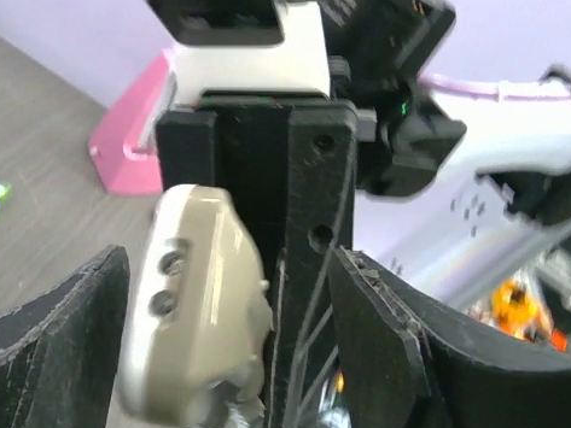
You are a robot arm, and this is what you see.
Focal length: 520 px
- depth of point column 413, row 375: 0.078 metres
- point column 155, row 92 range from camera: 0.658 metres
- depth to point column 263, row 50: 0.188 metres
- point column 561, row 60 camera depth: 0.721 metres
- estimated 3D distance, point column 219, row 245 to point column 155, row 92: 0.598 metres
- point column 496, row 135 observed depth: 0.367 metres
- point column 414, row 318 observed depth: 0.092 metres
